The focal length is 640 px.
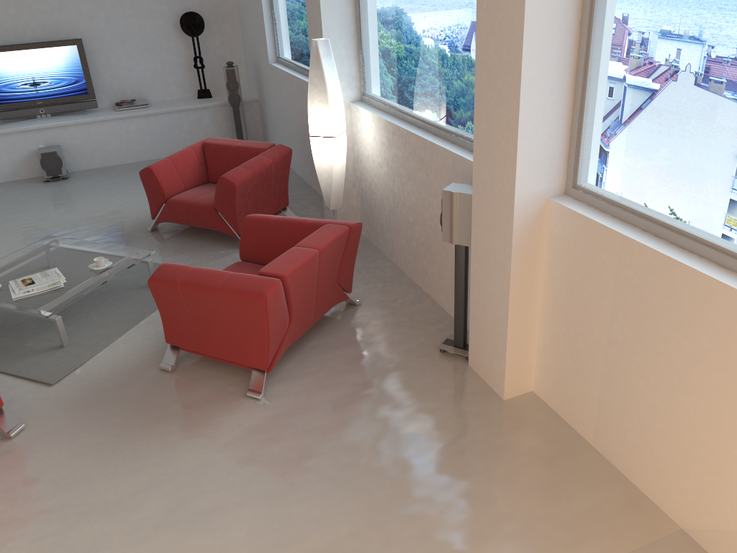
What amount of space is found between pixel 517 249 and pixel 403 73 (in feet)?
6.78

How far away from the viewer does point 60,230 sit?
256 inches

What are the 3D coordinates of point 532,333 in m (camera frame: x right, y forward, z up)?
(0.91, 3.56, -0.32)

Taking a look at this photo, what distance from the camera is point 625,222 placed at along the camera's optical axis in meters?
2.88

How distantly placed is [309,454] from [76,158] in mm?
6538

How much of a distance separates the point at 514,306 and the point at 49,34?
24.7 ft

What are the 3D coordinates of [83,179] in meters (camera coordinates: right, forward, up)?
(-3.57, 8.01, 1.22)

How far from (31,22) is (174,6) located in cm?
178

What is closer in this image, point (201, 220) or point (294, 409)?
point (294, 409)

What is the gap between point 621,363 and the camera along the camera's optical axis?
9.75 feet

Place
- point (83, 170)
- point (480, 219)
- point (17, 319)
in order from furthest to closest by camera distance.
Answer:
point (83, 170), point (17, 319), point (480, 219)

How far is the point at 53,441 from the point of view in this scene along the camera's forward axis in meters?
3.58

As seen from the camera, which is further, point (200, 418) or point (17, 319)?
point (17, 319)

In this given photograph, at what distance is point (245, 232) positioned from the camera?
4.65 m

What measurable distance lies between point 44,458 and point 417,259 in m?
2.82

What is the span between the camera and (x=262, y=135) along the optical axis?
9135mm

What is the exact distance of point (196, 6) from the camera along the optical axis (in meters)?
8.68

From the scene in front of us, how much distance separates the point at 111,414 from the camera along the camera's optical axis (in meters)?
3.77

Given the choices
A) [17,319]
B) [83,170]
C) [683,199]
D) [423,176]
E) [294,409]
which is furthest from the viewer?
[83,170]

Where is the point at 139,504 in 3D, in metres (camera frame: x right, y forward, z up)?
(-1.12, 3.13, -1.12)

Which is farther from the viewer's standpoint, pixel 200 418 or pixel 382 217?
pixel 382 217

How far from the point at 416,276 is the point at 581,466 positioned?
7.11ft

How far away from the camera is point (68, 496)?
3.20m
